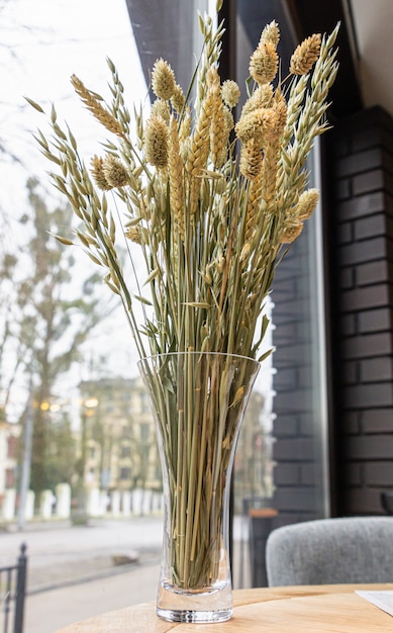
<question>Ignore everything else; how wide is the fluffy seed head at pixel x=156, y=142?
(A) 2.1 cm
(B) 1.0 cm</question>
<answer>(A) 2.1 cm</answer>
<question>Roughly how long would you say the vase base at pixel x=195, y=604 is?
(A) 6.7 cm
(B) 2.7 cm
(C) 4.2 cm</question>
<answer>(A) 6.7 cm</answer>
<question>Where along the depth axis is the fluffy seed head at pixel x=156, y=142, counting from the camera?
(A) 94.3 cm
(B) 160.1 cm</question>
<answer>(A) 94.3 cm</answer>
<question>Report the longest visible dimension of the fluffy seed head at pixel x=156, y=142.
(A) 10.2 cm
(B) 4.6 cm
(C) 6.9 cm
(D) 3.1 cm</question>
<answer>(B) 4.6 cm</answer>
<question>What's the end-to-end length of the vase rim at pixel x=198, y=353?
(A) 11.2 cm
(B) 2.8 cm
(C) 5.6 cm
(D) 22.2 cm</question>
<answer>(A) 11.2 cm</answer>
